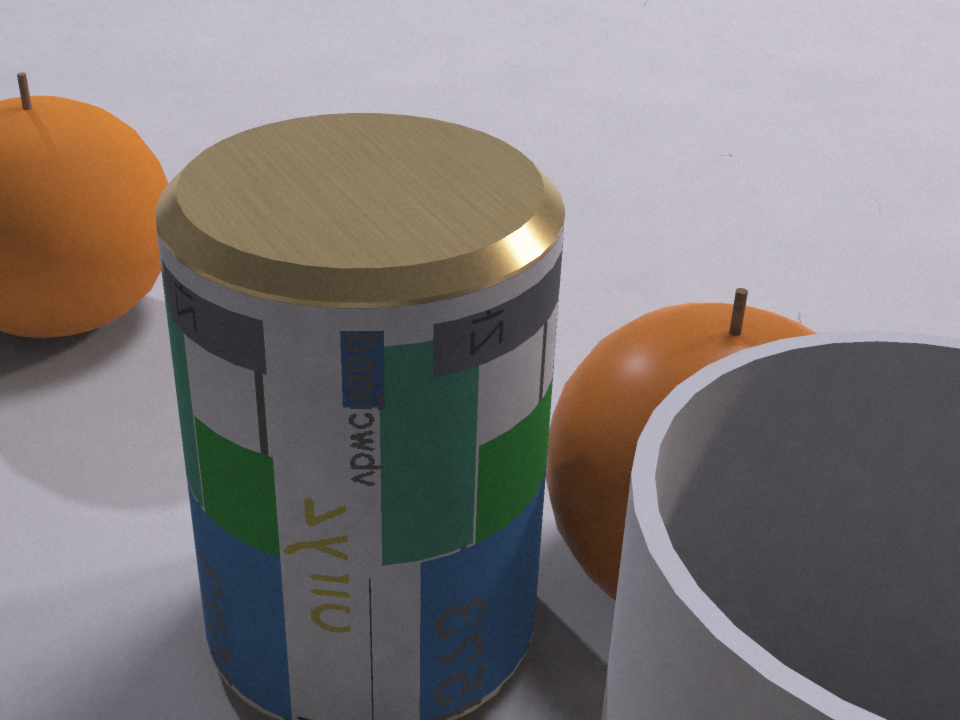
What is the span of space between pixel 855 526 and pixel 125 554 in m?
0.177

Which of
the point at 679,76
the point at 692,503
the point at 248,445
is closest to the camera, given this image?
the point at 692,503

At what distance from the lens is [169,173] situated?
487 mm

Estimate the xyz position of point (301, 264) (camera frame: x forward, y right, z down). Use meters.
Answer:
(0.200, -0.028, -0.015)

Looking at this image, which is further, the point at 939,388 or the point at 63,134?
the point at 63,134

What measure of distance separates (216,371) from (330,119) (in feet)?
0.209

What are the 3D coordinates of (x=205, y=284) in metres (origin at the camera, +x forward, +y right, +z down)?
(0.206, -0.045, -0.012)

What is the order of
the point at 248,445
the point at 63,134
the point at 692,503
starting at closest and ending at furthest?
the point at 692,503
the point at 248,445
the point at 63,134

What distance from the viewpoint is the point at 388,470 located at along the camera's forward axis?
21.7 centimetres

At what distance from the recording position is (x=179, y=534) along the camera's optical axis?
1.016 ft

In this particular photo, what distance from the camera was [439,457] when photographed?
21.9 centimetres

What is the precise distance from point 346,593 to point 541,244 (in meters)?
0.074

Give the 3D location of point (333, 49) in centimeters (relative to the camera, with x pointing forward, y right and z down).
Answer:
(61.4, -7.2, -15.2)

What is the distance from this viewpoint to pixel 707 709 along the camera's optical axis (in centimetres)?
14.1

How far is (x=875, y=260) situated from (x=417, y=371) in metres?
0.283

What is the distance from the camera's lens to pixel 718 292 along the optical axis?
42.1 centimetres

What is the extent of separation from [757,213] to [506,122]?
12.5cm

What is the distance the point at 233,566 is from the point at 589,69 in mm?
416

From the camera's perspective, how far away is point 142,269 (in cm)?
36.7

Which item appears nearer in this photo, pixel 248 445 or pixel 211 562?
pixel 248 445

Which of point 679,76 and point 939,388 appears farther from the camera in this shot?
point 679,76

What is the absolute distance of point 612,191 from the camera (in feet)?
1.594

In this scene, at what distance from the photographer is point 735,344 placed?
0.260 metres
